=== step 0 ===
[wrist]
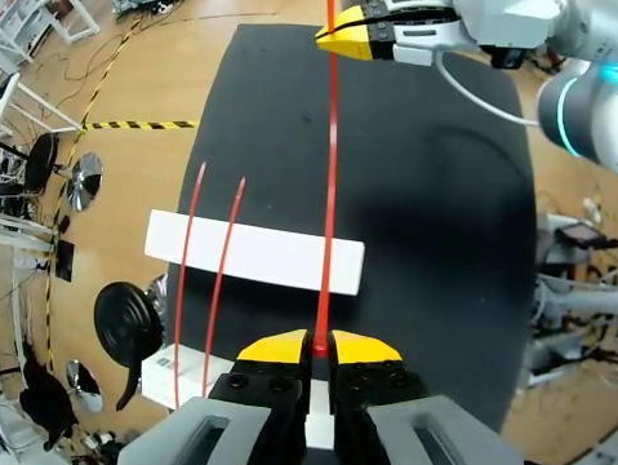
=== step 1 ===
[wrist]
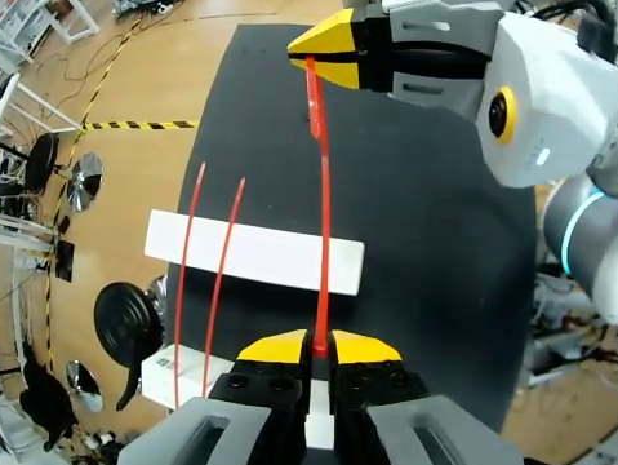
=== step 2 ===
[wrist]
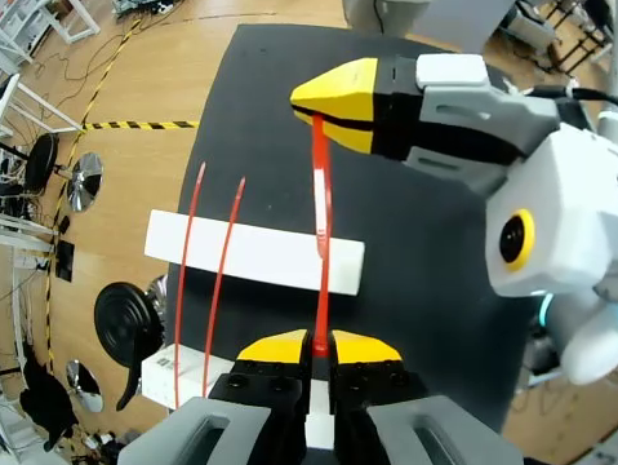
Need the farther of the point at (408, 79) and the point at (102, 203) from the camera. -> point at (102, 203)
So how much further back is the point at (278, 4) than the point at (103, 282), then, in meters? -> 0.19
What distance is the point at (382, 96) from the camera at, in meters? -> 0.10
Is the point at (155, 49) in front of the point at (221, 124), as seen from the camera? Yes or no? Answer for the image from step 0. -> No.
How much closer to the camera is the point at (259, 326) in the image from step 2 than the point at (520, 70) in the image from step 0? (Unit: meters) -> 0.92
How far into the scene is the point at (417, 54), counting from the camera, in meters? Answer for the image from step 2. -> 0.46
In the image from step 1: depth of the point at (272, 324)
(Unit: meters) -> 0.41
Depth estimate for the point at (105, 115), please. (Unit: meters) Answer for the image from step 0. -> 1.32
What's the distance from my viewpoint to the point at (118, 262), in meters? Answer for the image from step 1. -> 1.22
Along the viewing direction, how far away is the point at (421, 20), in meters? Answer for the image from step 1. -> 0.10
